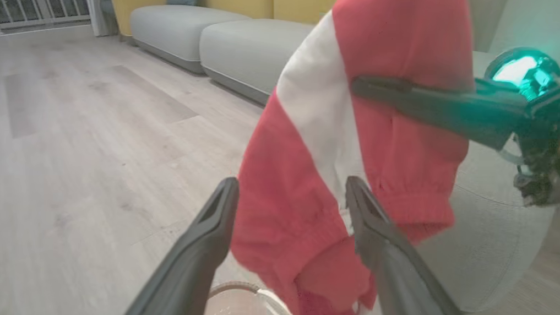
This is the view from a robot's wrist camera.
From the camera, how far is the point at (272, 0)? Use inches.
Maybe 78.9 inches.
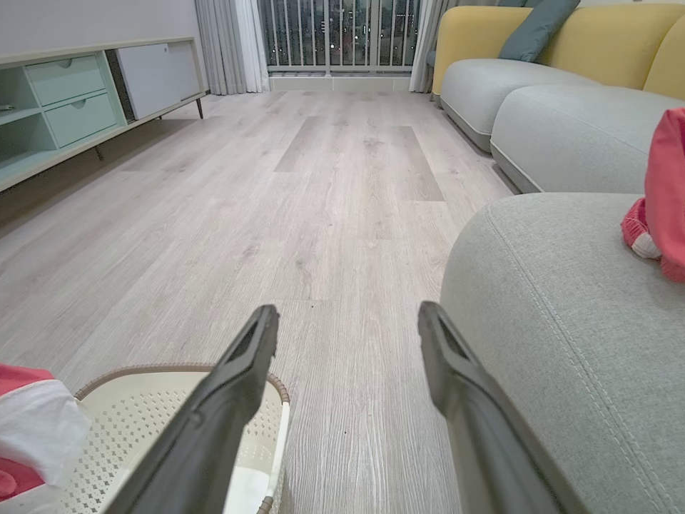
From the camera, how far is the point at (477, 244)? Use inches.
Maybe 19.7 inches.
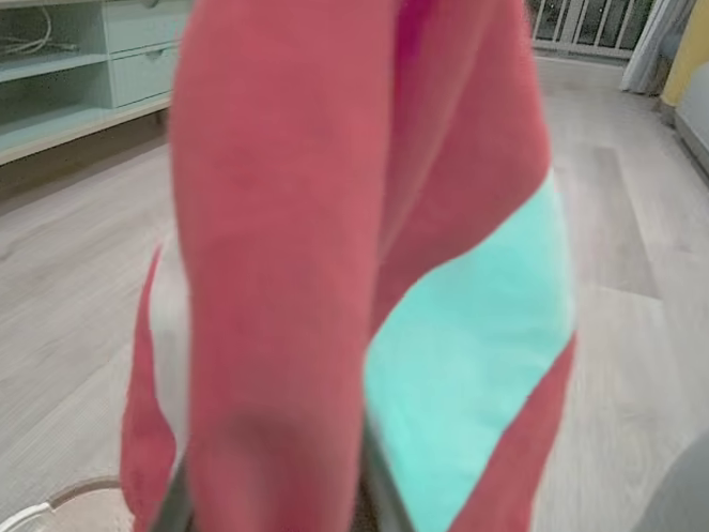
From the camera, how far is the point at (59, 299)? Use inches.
Maybe 40.5 inches.
